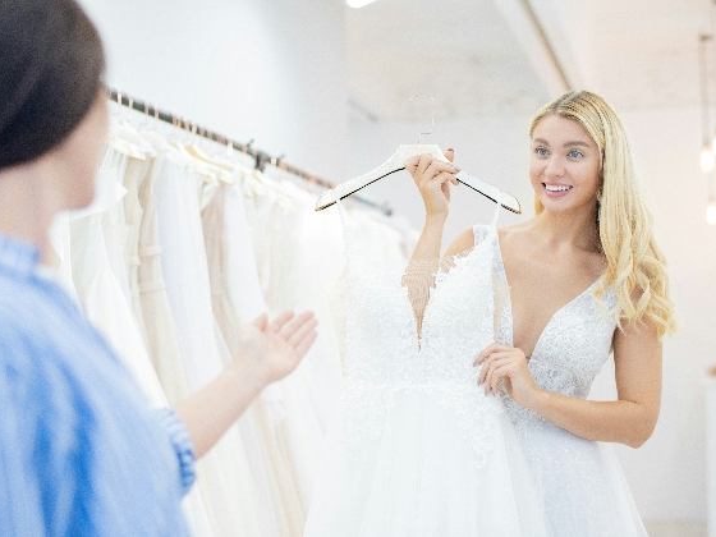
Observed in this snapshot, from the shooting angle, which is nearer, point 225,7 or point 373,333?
point 373,333

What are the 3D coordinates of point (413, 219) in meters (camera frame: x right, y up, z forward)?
(0.37, 0.33, 5.77)

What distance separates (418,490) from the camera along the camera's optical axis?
5.67 feet

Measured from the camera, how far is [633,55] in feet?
24.4

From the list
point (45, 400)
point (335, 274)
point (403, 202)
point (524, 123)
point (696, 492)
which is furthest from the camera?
point (696, 492)

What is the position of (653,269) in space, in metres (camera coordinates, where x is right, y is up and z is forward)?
(0.64, 0.00, 1.90)

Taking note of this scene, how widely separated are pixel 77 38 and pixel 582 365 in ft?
4.60

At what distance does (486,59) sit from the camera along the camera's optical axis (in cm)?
482

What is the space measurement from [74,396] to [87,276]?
4.22 ft

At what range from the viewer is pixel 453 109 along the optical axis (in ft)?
16.1

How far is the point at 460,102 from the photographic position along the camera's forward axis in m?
4.88

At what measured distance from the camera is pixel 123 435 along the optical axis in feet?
2.38

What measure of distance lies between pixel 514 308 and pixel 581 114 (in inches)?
17.7

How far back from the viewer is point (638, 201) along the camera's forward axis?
190 centimetres

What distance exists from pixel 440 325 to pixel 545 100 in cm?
398

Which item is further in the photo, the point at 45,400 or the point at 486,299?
the point at 486,299

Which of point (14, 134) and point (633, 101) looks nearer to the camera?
point (14, 134)

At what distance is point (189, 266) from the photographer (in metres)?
2.28

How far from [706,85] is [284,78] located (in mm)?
4768

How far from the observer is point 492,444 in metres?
1.76

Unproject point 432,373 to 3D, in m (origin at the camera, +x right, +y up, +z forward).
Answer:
(0.16, -0.22, 1.83)

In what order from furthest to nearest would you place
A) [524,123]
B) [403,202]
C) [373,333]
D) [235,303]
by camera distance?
[403,202] → [524,123] → [235,303] → [373,333]

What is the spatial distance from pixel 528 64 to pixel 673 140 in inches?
122
